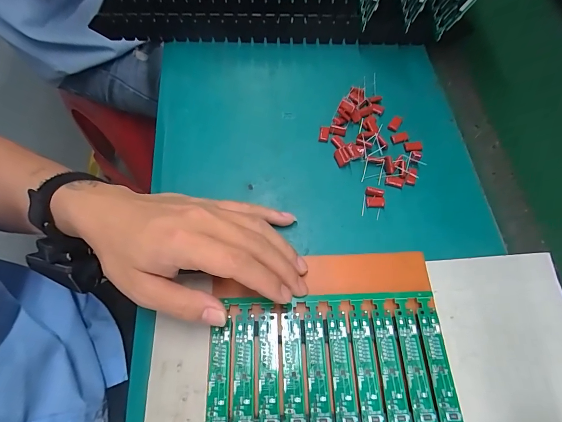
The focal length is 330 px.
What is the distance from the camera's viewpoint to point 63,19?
52.3 cm

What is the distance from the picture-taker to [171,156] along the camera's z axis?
32.9 cm

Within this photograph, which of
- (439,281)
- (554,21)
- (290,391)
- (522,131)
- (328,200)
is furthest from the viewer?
(522,131)

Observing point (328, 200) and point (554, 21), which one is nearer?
point (328, 200)

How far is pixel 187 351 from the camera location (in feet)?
0.80

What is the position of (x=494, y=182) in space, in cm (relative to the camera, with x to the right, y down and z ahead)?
(19.7, -2.6, 30.6)

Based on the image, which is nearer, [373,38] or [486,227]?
[486,227]

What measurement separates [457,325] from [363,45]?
30.8 centimetres

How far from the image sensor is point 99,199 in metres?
0.26

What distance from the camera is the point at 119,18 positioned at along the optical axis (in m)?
0.37

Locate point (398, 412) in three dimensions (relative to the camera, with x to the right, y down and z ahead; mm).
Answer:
(76, 131, 216)

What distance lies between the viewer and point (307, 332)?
0.789ft

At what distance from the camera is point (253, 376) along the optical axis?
0.744 feet

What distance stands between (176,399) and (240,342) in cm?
5.8

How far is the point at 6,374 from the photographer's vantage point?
0.28m

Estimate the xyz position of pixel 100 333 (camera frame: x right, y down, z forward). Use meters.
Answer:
(-0.226, 0.152, 0.414)

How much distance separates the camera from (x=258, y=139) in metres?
0.34

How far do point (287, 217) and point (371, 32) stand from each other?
0.787 feet

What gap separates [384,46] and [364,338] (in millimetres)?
322

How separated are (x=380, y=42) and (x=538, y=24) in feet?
0.51

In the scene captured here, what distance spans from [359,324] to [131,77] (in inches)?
21.97

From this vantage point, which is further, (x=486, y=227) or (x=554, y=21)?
(x=554, y=21)

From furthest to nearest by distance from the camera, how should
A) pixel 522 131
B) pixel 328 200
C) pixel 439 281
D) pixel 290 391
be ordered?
pixel 522 131 → pixel 328 200 → pixel 439 281 → pixel 290 391
